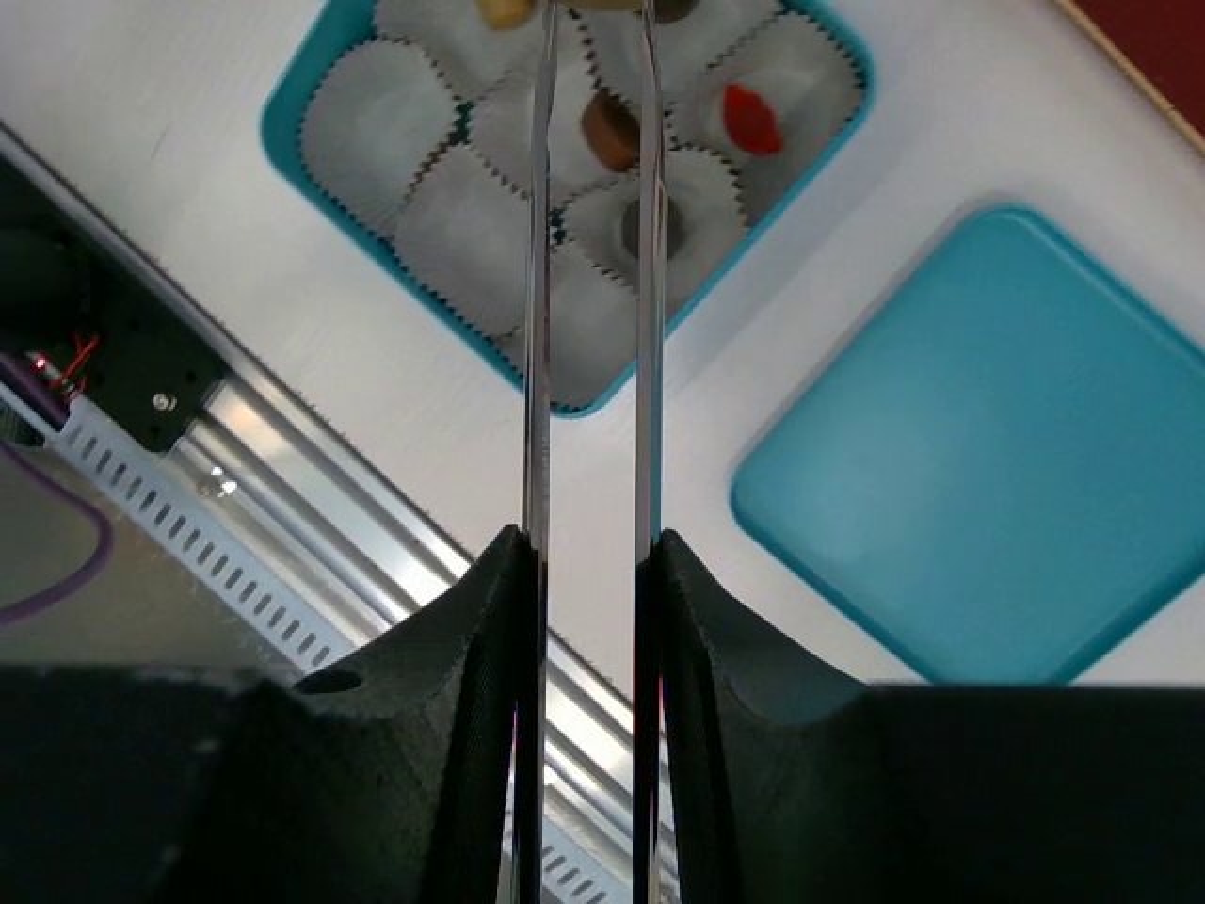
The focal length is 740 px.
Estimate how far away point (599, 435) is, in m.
0.364
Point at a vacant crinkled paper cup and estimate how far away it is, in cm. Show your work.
Position in the image: (383, 108)
Endpoints: (334, 196), (419, 50)
Size in pixels = √((419 - 334)² + (196 - 50)²) = 169 px
Physical size ≈ 7.4 cm
Distance from the camera = focal length · physical size / size in pixels = 740 · 7.4 / 169 = 32.4 cm
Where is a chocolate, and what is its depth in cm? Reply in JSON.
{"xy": [609, 123], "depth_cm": 30.3}
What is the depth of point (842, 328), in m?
0.331
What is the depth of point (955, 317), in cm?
32.0
